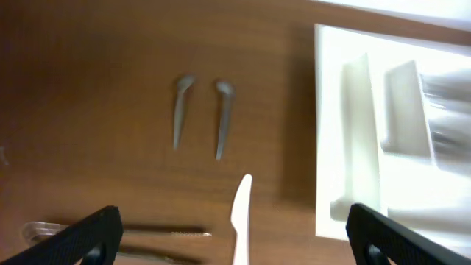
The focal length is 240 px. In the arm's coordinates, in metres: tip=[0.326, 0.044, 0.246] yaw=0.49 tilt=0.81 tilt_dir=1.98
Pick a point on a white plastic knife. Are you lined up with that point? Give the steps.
White plastic knife: pixel (239, 216)
Where the gripper would land if it went straight down: (218, 220)
Gap right in the image ≈ 0.029 m
Gap up in the image ≈ 0.007 m
Image right, in the arm's axes = (cos(yaw), sin(yaw)) = (cos(0.49), sin(0.49)) = (0.882, 0.471)
Image up, in the arm's axes = (-sin(yaw), cos(yaw)) = (-0.471, 0.882)
Move = gap right * image right + gap up * image up = 0.029 * (0.882, 0.471) + 0.007 * (-0.471, 0.882) = (0.022, 0.020) m
Target = tip + move = (0.326, 0.044) + (0.022, 0.020) = (0.348, 0.064) m
Length of the move = sqrt(0.022^2 + 0.020^2) = 0.030 m
Lined up (within 0.02 m)? 0.030 >= 0.02, so no
